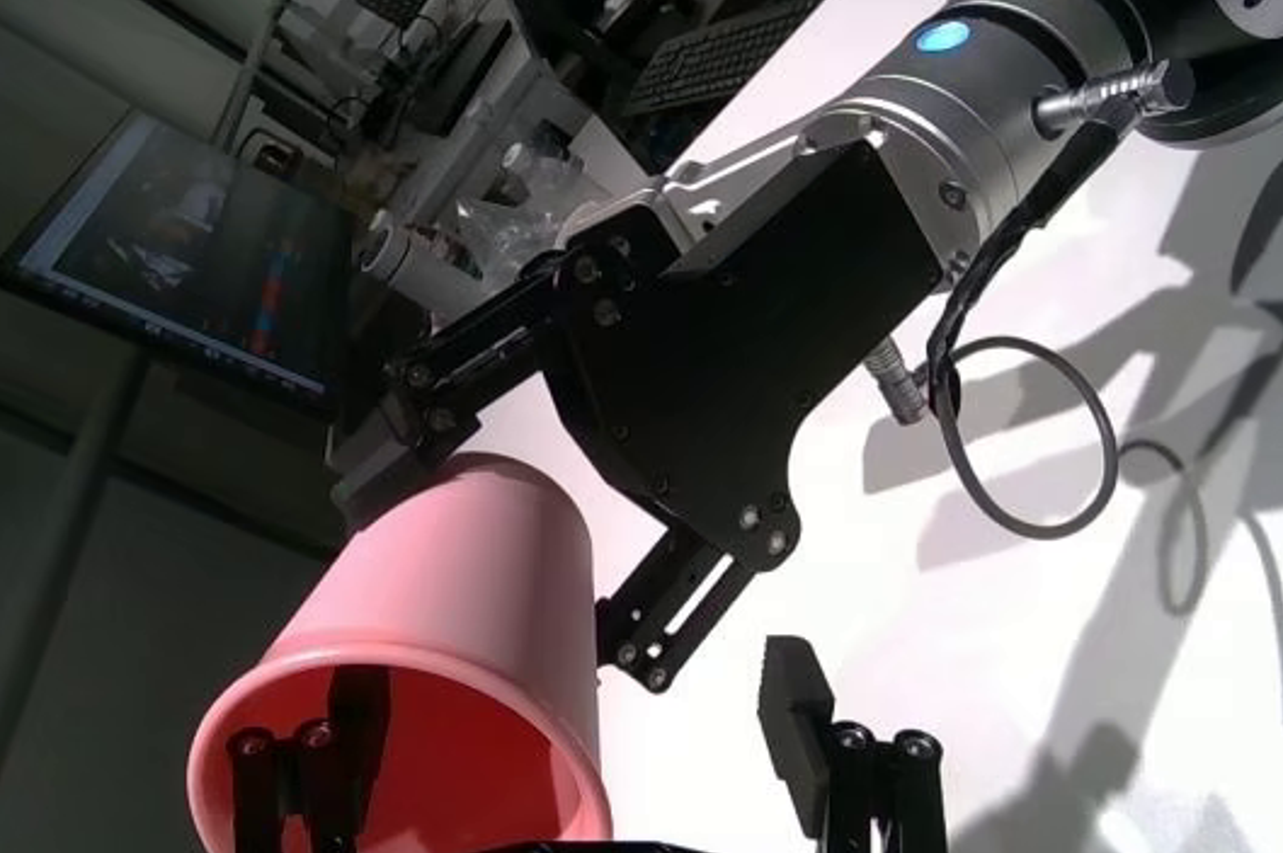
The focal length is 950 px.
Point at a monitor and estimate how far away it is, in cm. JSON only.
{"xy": [170, 243], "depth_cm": 115.7}
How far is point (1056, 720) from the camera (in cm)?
31.2
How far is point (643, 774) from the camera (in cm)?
45.5
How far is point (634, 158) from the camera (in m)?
1.246
